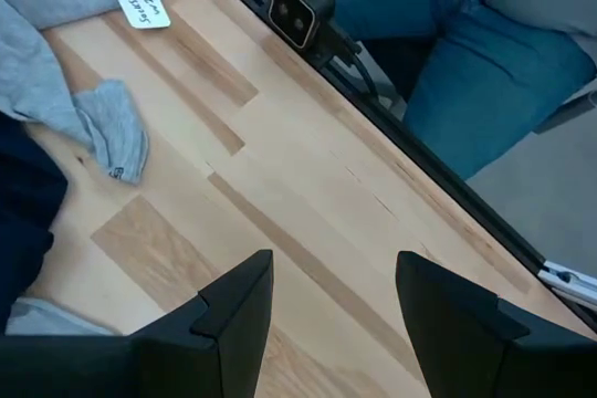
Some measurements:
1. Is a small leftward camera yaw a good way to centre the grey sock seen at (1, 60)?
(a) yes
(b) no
a
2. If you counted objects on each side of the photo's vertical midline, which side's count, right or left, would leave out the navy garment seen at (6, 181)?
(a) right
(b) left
a
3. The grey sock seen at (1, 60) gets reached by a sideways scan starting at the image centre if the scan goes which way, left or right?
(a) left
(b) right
a
